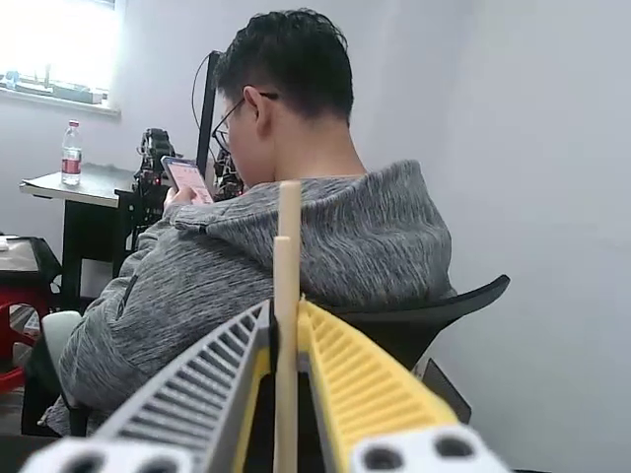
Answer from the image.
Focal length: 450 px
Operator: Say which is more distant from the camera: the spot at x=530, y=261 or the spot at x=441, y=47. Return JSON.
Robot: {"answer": "spot at x=441, y=47"}
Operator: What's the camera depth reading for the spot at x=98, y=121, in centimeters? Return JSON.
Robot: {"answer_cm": 181.9}
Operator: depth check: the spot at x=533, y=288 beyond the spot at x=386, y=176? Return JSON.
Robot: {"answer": true}
